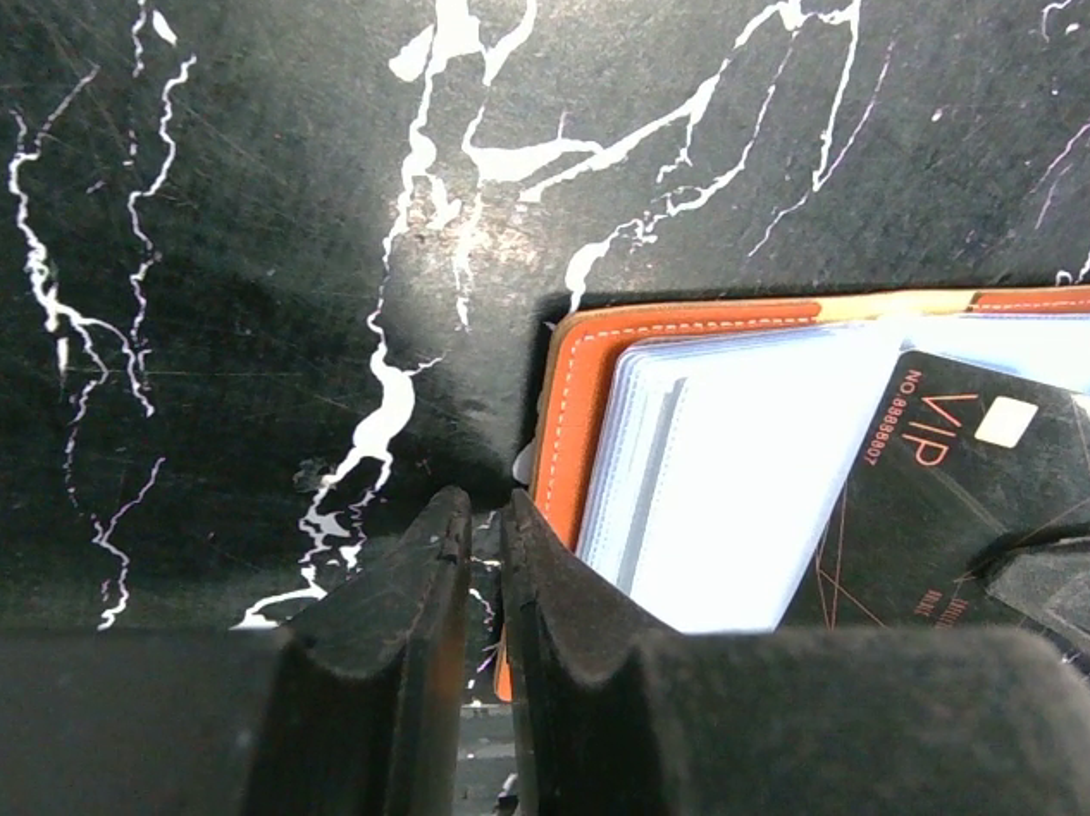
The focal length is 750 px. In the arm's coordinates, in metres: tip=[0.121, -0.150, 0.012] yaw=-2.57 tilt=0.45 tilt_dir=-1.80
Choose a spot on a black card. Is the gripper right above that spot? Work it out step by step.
Black card: at (1001, 455)
Spot straight below the gripper: (478, 494)
Gap right in the image ≈ 0.114 m
Gap up in the image ≈ -0.001 m
Image right, in the arm's axes = (cos(yaw), sin(yaw)) = (cos(-2.57), sin(-2.57)) = (-0.841, -0.541)
Image up, in the arm's axes = (-sin(yaw), cos(yaw)) = (0.541, -0.841)
Move = gap right * image right + gap up * image up = 0.114 * (-0.841, -0.541) + (-0.001) * (0.541, -0.841) = (-0.096, -0.061) m
New position = tip + move = (0.121, -0.150) + (-0.096, -0.061) = (0.025, -0.211) m
Distance to move = sqrt((-0.096)^2 + (-0.061)^2) = 0.114 m
Lined up (within 0.02 m)? 0.114 >= 0.02, so no
